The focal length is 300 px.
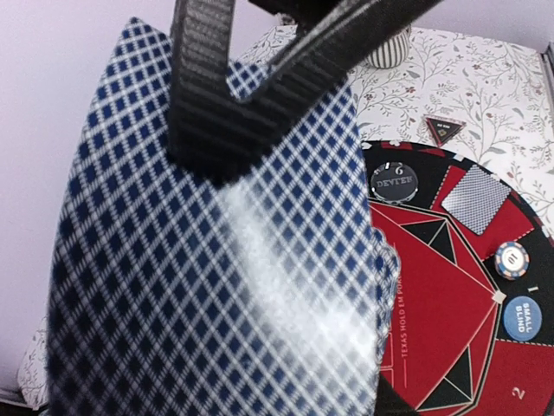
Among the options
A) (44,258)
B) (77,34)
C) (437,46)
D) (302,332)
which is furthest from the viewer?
(437,46)

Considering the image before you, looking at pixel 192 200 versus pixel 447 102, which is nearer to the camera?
pixel 192 200

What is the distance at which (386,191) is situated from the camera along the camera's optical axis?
0.348 m

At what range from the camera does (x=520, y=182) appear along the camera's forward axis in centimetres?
29.1

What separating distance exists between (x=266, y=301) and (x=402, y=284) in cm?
28.0

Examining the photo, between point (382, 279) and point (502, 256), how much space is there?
286 mm

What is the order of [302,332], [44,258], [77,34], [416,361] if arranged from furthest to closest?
[44,258] → [77,34] → [416,361] → [302,332]

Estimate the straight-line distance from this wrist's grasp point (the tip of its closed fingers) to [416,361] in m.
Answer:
0.223

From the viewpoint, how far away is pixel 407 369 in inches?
9.27

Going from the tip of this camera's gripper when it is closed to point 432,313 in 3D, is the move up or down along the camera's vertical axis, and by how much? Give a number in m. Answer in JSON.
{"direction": "down", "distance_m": 0.059}

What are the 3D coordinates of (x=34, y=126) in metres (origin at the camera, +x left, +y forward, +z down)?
(0.397, 0.364, -0.128)

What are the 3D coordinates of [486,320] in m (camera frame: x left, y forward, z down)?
(-0.214, 0.230, 0.117)

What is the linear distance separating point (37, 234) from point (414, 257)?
1.931 ft

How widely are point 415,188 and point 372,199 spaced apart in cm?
5.7

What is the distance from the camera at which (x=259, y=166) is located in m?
0.061

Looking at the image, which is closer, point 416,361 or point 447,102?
point 416,361

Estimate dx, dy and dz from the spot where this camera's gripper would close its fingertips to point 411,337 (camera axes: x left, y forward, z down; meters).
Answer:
(-0.136, 0.158, 0.080)

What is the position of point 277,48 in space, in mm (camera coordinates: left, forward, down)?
(-7, 665, -386)

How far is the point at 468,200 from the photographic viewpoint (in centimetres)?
30.3

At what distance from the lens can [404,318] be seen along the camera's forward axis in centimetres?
26.5

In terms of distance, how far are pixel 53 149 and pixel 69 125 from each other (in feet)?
0.168

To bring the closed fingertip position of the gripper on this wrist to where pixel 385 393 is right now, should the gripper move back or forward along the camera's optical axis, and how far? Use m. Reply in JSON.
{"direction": "back", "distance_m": 0.034}

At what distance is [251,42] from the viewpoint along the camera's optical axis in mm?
721

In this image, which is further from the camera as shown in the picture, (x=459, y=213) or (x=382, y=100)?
(x=382, y=100)

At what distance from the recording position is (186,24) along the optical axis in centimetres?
4.9

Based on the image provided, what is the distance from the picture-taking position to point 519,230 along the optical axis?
0.261 metres

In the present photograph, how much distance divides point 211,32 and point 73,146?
0.521 metres
